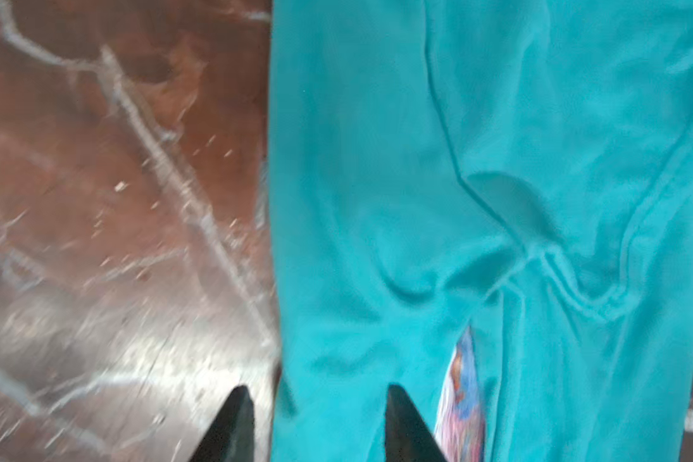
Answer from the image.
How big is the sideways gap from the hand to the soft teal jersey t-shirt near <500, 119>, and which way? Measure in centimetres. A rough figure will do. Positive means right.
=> +7
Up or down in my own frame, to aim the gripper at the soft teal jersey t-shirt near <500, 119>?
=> up
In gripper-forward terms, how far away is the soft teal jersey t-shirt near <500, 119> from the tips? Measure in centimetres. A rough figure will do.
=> 9
